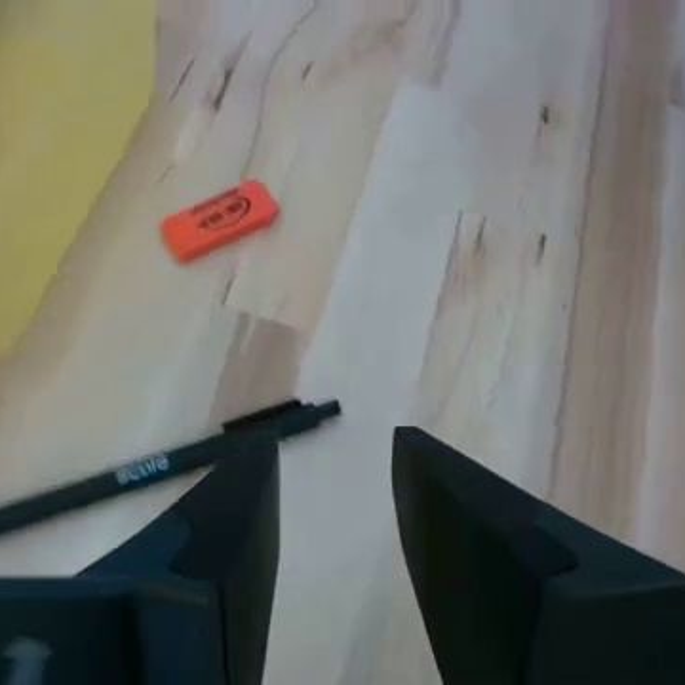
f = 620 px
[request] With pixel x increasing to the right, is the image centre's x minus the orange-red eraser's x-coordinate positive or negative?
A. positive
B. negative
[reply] A
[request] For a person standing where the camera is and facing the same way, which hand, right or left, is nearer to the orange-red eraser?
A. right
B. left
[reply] B
